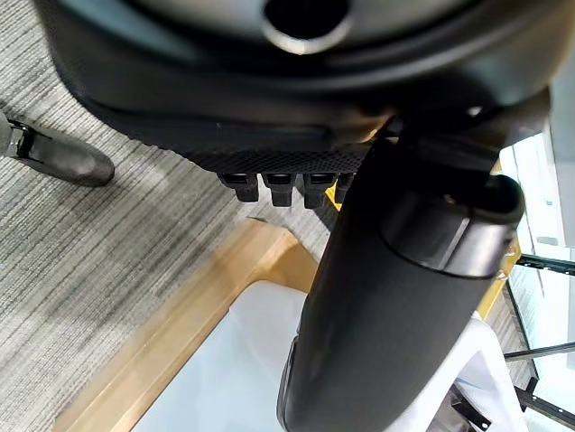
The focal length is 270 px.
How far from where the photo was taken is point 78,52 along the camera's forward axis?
49 millimetres

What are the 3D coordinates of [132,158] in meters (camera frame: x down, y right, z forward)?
(-0.099, -0.269, 0.494)

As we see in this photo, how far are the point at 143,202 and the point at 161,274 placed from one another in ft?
0.447

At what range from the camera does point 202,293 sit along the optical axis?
18.59 inches

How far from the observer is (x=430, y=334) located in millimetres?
63

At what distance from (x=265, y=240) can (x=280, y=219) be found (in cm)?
15.1

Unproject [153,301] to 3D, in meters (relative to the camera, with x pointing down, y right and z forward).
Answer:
(0.162, -0.252, 0.524)

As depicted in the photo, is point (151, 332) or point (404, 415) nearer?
point (404, 415)

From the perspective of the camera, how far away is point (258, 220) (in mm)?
545

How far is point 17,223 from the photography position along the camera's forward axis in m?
0.435

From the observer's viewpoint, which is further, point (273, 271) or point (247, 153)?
point (273, 271)

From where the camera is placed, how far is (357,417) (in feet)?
0.259

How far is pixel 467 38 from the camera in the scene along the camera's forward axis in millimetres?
39

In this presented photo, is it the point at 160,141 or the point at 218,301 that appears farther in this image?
the point at 218,301

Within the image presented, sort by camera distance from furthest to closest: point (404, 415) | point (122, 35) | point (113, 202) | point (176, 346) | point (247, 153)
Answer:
point (113, 202) → point (176, 346) → point (404, 415) → point (247, 153) → point (122, 35)

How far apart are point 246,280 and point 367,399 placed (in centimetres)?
35.8

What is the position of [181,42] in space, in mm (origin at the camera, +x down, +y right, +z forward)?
(-27, -17, 45)

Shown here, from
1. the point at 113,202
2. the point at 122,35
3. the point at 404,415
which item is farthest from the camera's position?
the point at 113,202

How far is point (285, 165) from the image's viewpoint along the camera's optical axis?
97 mm

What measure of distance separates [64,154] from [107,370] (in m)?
0.374

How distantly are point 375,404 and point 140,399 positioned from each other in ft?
1.458

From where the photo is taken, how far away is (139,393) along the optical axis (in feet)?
1.306

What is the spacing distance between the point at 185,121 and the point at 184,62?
13mm
